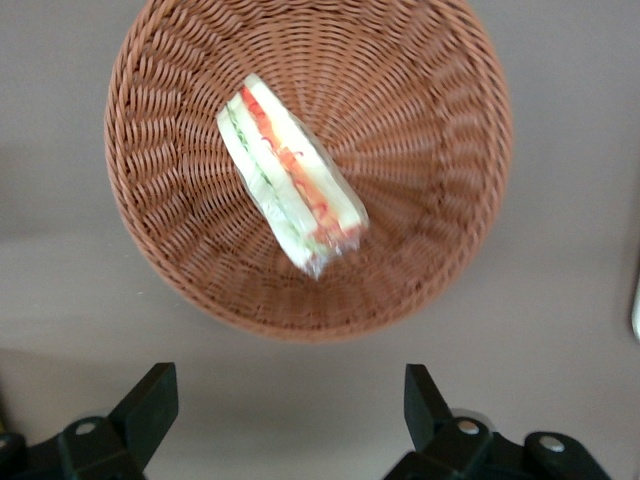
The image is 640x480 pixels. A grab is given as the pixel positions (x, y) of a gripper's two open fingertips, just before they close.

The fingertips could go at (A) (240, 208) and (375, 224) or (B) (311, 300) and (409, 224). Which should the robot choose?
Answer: A

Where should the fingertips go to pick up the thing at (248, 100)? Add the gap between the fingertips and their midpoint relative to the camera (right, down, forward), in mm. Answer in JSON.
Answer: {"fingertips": [[245, 215], [324, 135]], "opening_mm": 75, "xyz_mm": [-26, -46, 257]}

